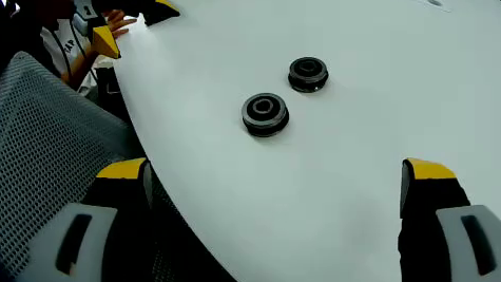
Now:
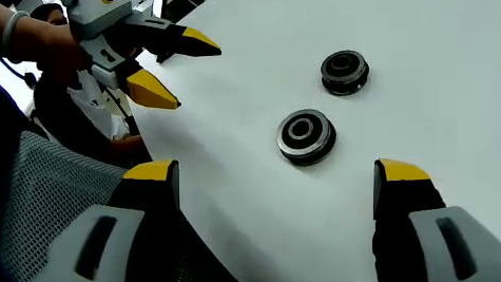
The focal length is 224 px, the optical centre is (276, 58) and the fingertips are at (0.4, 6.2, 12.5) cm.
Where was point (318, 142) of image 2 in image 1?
[274, 119]
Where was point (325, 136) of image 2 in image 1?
[280, 117]
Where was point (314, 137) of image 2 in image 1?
[272, 115]
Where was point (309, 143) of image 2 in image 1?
[267, 118]
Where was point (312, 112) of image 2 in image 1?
[275, 96]
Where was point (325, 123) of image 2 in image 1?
[282, 107]
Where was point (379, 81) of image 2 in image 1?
[335, 88]
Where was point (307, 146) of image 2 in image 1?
[265, 120]
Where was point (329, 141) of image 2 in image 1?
[282, 121]
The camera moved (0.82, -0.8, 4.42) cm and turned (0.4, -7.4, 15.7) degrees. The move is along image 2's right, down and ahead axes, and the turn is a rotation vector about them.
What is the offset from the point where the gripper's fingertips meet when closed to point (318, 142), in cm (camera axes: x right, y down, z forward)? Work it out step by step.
Match in image 1: (274, 119)
Lens distortion: too large to triangulate
Depth ~ 14.5 cm
Right of the camera ~ 2.9 cm
Down from the camera ~ 5.8 cm
Offset = (right, down, depth) - fingertips = (2.9, 5.8, 14.5) - (0.4, 6.2, 12.5) = (2.5, -0.4, 2.0) cm
Would the fingertips close on that exact spot? no
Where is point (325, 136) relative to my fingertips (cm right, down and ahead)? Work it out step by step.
Match in image 1: (280, 117)
Lens distortion: too large to triangulate
Depth ~ 14.7 cm
Right of the camera ~ 3.4 cm
Down from the camera ~ 5.5 cm
Offset = (right, down, depth) - fingertips = (3.4, 5.5, 14.7) - (0.4, 6.2, 12.5) = (3.0, -0.7, 2.2) cm
Would the fingertips close on that exact spot? no
